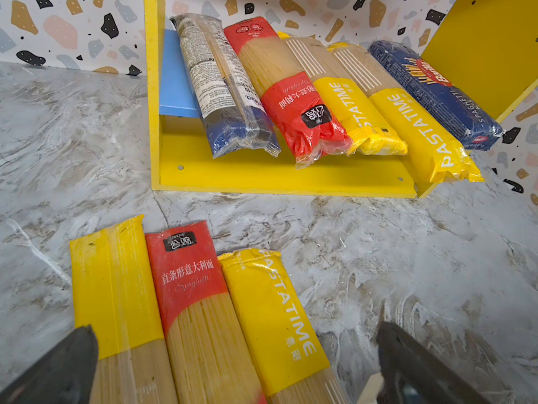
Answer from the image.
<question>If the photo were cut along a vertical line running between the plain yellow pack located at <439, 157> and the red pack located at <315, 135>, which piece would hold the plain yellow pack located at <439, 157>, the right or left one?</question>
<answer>right</answer>
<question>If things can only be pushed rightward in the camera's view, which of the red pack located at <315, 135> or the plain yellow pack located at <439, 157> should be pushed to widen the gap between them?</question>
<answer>the plain yellow pack</answer>
